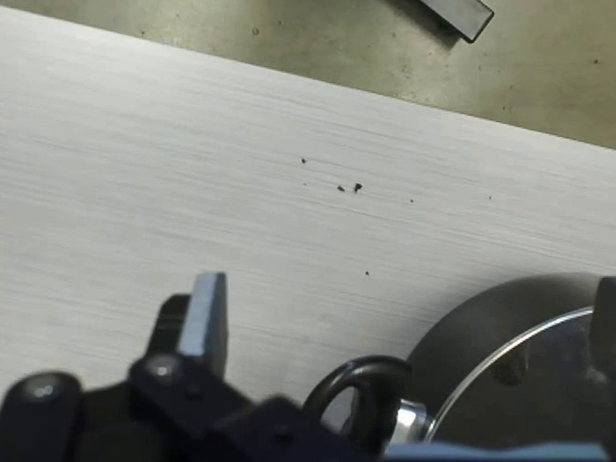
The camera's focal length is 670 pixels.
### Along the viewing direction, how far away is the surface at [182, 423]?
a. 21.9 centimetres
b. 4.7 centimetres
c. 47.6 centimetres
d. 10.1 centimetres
d.

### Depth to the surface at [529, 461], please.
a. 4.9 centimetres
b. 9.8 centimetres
b.

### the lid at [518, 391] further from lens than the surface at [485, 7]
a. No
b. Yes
a.

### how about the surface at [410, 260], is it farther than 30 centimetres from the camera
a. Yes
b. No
a.

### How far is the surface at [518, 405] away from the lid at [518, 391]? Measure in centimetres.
1.0 centimetres.

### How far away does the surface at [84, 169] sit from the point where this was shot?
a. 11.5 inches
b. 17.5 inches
b.

